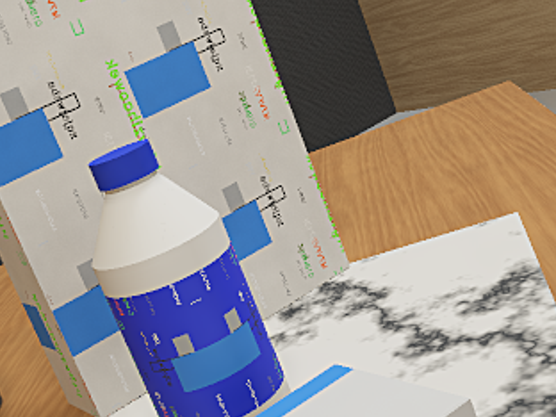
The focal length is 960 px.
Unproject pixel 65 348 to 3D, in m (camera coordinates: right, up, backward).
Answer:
(-0.118, -0.078, -0.524)

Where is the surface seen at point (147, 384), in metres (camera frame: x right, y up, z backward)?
(-0.061, -0.082, -0.445)

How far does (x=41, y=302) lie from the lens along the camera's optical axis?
520 mm

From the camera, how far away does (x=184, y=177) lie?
1.826ft

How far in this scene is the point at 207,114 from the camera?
56.5cm

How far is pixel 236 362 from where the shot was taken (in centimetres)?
43.2

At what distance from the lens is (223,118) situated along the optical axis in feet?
1.873

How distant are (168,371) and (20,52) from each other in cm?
19.4

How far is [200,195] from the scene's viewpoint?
0.563m

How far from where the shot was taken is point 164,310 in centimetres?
42.0

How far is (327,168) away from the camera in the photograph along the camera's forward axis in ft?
3.013
